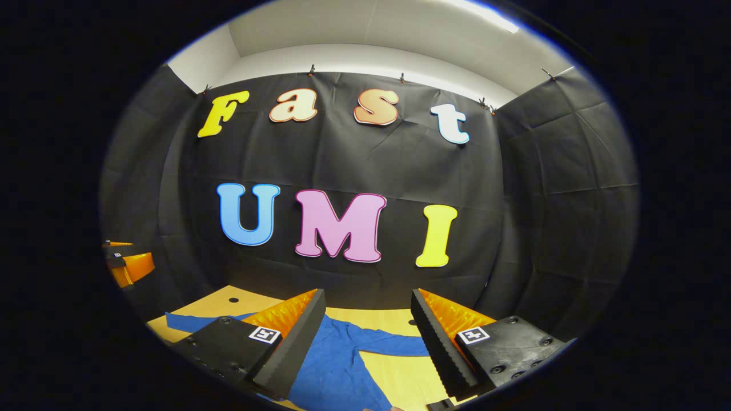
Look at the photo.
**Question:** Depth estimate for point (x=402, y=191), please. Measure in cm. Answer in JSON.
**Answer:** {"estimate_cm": 74.1}

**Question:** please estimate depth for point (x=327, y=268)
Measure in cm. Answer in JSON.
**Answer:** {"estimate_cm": 72.3}

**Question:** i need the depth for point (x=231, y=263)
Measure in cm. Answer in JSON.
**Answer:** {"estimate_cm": 69.0}

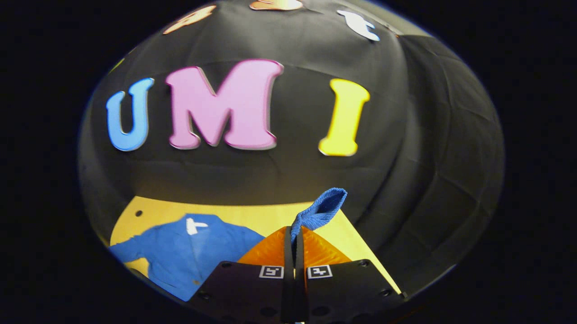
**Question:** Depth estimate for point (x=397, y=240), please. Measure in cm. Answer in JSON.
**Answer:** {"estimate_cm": 53.6}

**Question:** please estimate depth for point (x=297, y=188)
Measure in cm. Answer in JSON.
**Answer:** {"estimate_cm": 58.6}

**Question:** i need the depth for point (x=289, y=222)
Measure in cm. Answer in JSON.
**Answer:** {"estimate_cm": 53.1}

